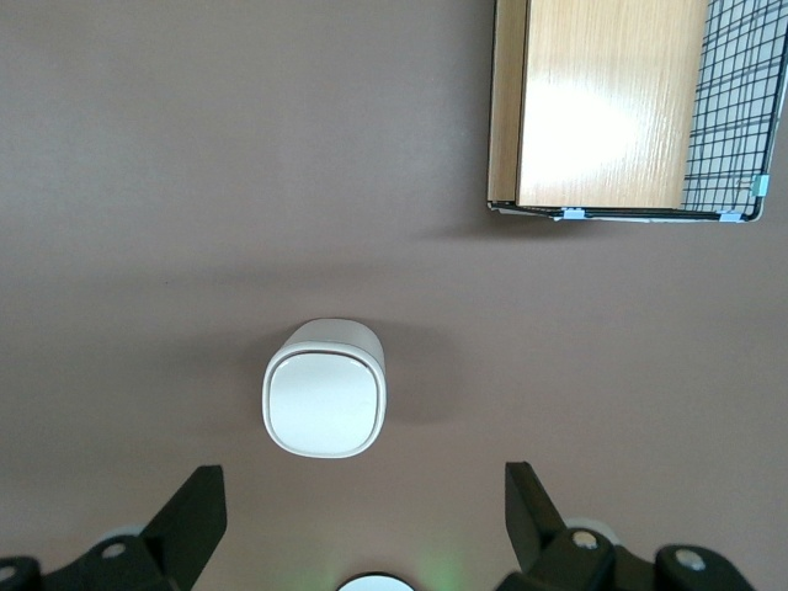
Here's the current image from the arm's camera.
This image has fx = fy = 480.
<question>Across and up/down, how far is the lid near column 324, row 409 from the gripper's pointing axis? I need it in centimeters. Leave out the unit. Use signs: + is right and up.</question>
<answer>-7.3, -11.4</answer>
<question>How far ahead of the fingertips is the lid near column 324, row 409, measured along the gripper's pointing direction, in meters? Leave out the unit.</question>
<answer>0.345</answer>
